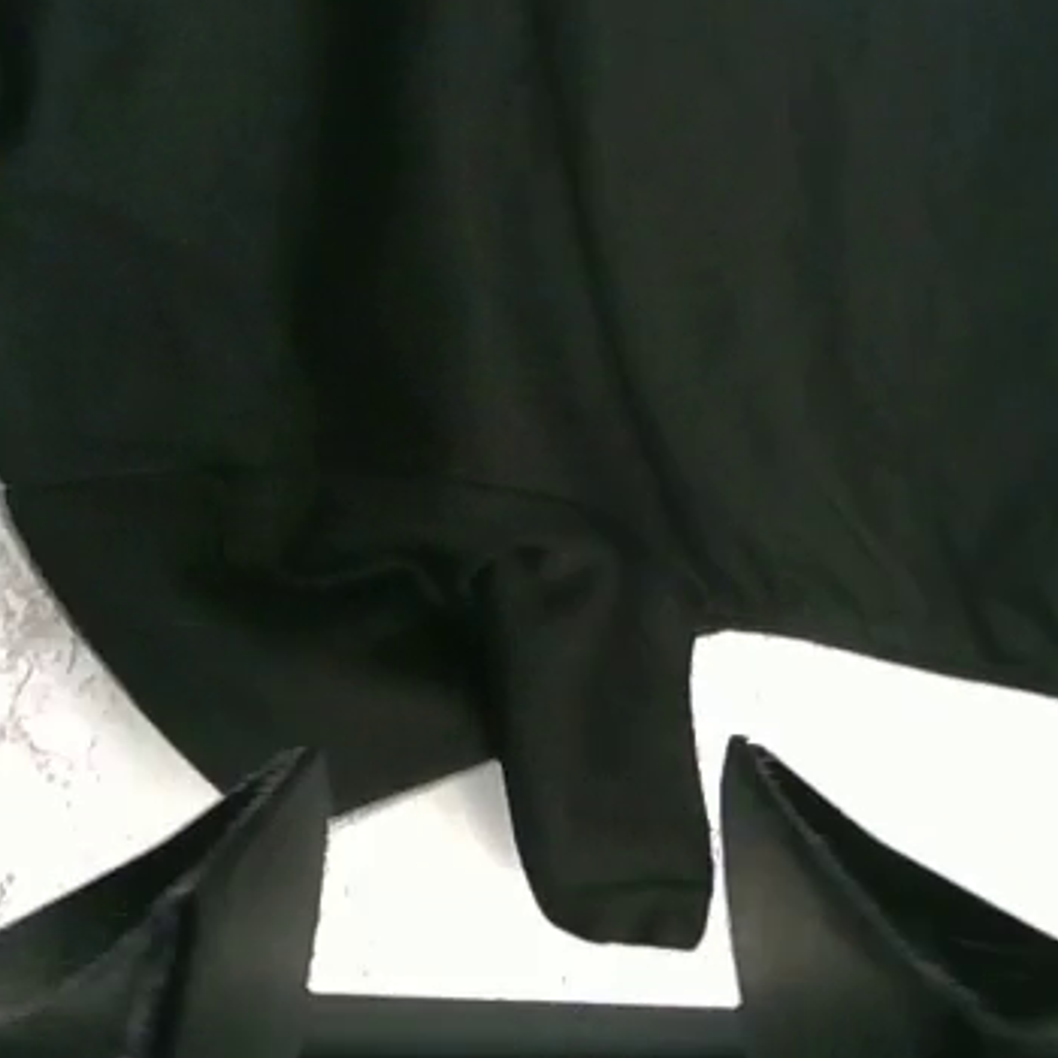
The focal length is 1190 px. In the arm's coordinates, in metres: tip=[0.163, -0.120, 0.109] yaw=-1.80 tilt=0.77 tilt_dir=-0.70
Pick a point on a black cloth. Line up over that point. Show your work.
Black cloth: pixel (457, 306)
Where the gripper would land: (332, 633)
Gap right in the picture ≈ 0.030 m
Gap up in the picture ≈ 0.062 m
Picture right, in the arm's axes = (cos(yaw), sin(yaw)) = (cos(-1.80), sin(-1.80)) = (-0.227, -0.974)
Picture up, in the arm's axes = (-sin(yaw), cos(yaw)) = (0.974, -0.227)
Move = gap right × picture right + gap up × picture up = 0.030 × (-0.227, -0.974) + 0.062 × (0.974, -0.227) = (0.054, -0.043) m
Target = tip + move = (0.163, -0.120) + (0.054, -0.043) = (0.217, -0.163) m
Length of the move = √(0.054² + (-0.043)²) = 0.069 m
Lined up before moving (within 0.02 m)? 0.069 ≥ 0.02, so no
